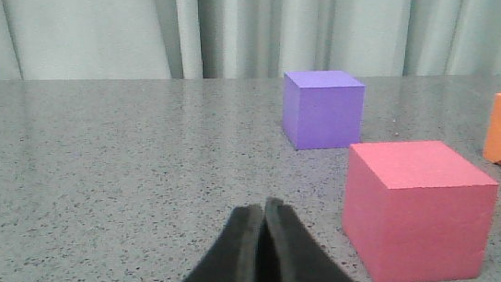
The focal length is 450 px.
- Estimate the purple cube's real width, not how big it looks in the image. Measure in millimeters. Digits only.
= 78
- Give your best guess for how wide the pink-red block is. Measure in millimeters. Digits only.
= 84
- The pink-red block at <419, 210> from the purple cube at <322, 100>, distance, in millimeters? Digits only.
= 184
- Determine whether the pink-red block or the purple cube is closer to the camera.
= pink-red block
